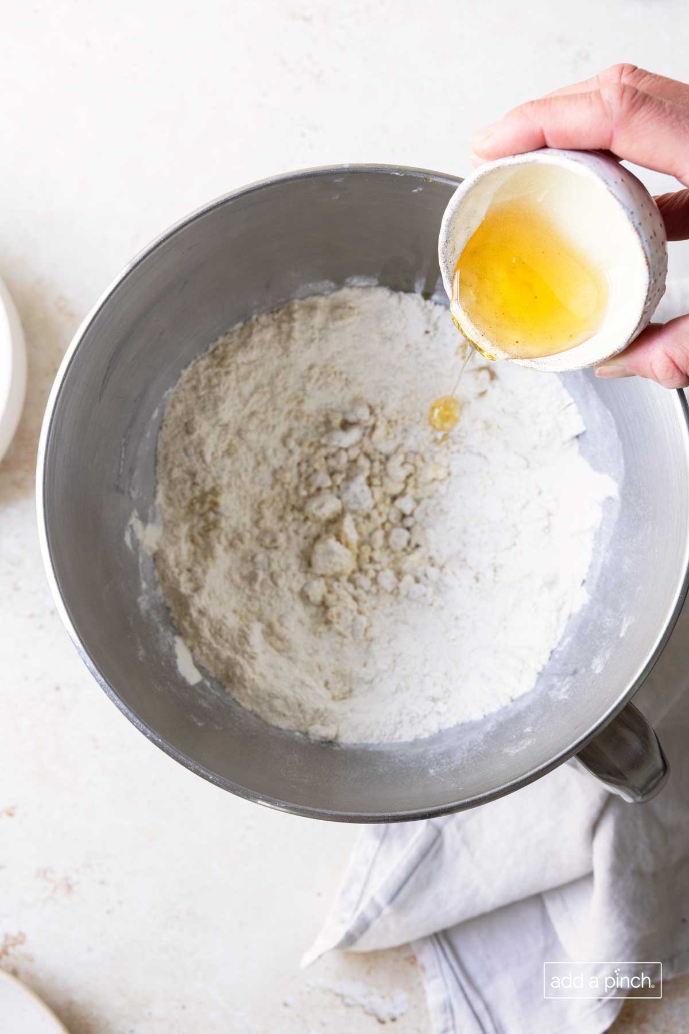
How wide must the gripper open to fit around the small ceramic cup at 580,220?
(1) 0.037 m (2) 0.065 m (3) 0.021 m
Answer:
(2)
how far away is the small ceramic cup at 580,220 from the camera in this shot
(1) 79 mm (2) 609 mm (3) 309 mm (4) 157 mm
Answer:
(3)
